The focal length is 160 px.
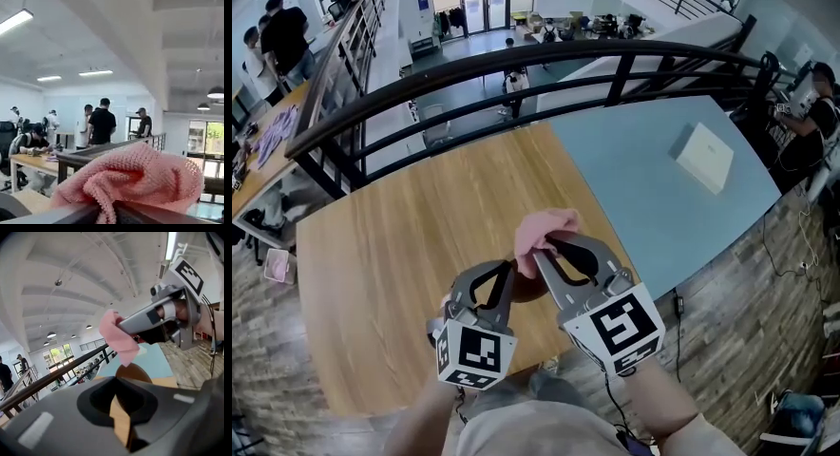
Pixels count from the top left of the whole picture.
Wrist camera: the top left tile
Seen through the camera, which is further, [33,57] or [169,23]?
[33,57]

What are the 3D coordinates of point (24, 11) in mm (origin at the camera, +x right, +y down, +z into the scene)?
(-1392, -1653, 2138)

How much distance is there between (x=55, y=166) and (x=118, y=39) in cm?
159.3

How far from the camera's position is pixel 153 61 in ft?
11.682

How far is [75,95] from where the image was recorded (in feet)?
21.974

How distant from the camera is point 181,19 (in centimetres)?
342.4

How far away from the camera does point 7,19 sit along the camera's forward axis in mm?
2304

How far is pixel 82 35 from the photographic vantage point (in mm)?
4398

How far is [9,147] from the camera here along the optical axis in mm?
2370

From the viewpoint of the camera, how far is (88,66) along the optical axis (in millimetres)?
6378

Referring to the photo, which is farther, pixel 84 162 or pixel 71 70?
pixel 71 70

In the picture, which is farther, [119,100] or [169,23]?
[119,100]

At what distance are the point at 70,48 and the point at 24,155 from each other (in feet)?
14.249

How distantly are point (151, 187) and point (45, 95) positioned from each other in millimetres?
7987

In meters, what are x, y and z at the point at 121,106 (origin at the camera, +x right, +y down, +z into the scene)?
(0.392, -0.227, 6.221)

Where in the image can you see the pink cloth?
(135, 176)

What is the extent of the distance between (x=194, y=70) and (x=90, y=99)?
417.5 cm

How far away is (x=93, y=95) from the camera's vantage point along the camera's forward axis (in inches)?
254.33
